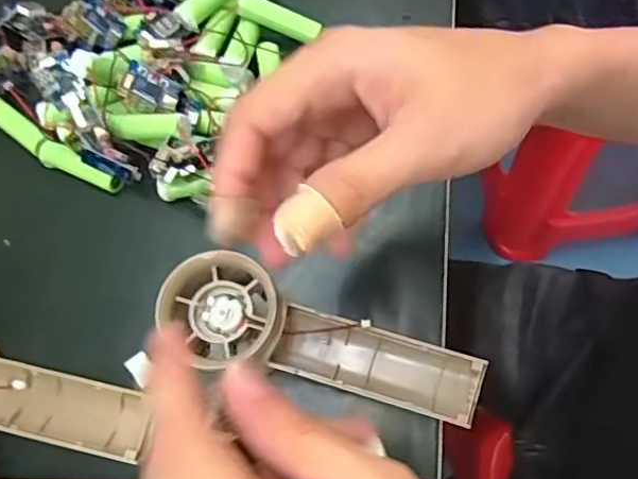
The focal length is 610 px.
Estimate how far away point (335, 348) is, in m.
0.29
